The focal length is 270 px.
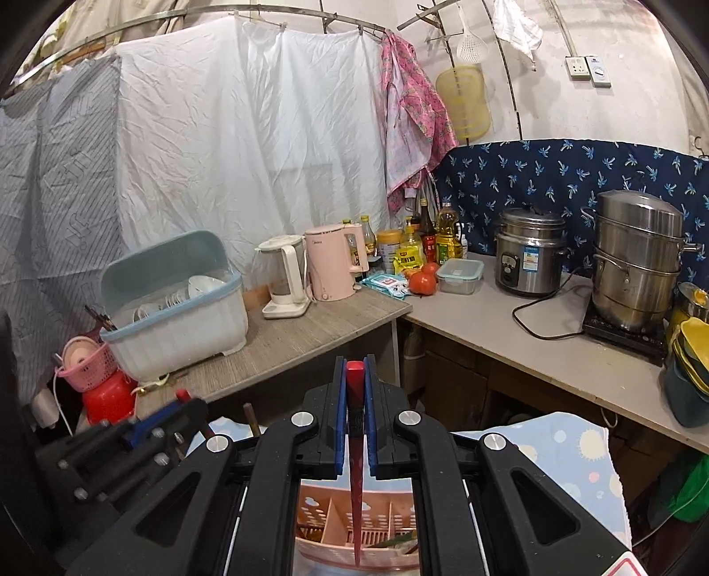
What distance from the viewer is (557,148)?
2.221ft

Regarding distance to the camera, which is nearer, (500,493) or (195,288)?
(500,493)

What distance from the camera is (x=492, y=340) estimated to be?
1.987 feet

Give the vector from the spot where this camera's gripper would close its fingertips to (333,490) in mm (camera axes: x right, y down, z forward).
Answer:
(-24, 158, 99)

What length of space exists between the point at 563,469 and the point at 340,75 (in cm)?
136.5

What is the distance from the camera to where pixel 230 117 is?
663mm

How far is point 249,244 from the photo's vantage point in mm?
854

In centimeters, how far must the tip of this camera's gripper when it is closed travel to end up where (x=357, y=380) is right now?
2.8

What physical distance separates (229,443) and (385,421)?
4.5 cm

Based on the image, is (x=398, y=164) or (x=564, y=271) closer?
(x=564, y=271)

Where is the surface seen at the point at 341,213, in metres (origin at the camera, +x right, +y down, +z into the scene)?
(-0.060, -0.335, 1.050)

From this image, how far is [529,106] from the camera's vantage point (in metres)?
0.75

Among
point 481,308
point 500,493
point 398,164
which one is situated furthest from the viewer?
point 398,164

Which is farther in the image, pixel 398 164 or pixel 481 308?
pixel 398 164

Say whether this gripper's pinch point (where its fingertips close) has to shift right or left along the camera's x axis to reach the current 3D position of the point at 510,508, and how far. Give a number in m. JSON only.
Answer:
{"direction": "right", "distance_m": 0.031}

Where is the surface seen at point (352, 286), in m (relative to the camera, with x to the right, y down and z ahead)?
(-0.012, -0.038, 0.910)

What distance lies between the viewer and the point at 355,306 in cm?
83.5

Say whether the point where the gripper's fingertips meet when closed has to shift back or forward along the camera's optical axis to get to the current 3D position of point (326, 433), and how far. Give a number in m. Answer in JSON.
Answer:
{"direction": "back", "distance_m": 0.057}

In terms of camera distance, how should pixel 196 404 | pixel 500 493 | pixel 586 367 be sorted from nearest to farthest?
pixel 500 493 < pixel 196 404 < pixel 586 367

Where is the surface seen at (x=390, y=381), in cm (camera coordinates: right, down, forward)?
(12.3, 30.1, 96.4)

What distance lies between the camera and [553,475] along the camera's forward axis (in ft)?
0.86

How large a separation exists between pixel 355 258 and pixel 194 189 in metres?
0.57

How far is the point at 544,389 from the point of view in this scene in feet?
1.74

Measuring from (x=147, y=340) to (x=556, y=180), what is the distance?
134.1 centimetres

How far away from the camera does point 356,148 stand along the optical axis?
39.06 inches

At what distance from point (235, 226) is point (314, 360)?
0.60 m

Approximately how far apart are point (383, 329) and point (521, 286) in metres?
0.47
